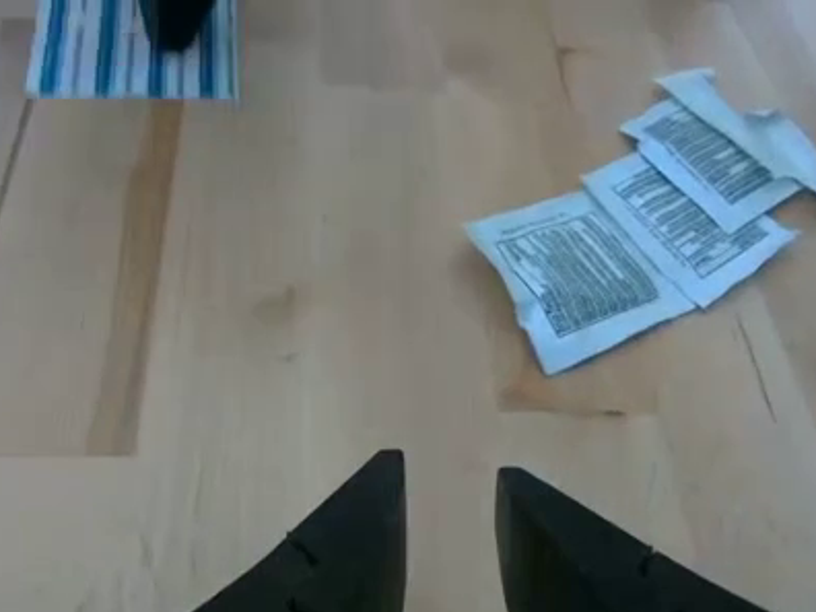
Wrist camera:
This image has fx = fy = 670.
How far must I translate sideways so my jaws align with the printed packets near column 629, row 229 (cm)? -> That's 6.4 cm right.
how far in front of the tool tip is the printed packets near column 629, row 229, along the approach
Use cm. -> 11.1 cm in the pointing direction.
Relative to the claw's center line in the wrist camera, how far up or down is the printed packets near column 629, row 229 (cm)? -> Just 2.8 cm up.
